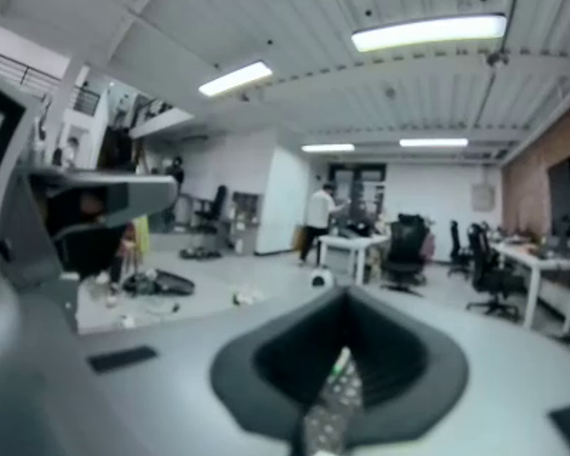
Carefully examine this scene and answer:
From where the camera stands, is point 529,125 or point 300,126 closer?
point 529,125

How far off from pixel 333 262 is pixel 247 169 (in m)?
2.789

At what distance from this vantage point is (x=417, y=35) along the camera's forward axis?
927mm

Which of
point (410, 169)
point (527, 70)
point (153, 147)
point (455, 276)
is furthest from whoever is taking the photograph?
point (153, 147)

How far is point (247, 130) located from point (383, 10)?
4.158 metres

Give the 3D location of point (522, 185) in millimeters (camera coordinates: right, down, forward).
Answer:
(4044, -528, 2208)

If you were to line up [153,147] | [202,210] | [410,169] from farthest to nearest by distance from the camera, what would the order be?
[153,147] > [202,210] > [410,169]

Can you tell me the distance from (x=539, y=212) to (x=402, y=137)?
106.47 inches

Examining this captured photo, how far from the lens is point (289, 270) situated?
3.745 m

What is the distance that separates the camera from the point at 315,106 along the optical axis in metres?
3.196

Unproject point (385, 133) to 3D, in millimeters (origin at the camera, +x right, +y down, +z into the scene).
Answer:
(1901, -1817, 3542)

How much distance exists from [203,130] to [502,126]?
6.813m

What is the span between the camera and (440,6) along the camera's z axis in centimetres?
80.5

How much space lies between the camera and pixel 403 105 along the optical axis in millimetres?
2544

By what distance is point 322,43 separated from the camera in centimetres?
171.1

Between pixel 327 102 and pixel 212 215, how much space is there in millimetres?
3586

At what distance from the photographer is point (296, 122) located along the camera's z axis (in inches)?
159.08

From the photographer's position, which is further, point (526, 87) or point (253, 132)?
point (253, 132)

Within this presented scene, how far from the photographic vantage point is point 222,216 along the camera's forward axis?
17.093 ft

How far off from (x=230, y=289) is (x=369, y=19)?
10.635 feet

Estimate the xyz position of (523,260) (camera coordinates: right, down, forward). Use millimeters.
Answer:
(2290, 492, 1326)

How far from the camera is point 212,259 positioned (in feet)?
12.608

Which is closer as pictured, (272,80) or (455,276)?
(272,80)
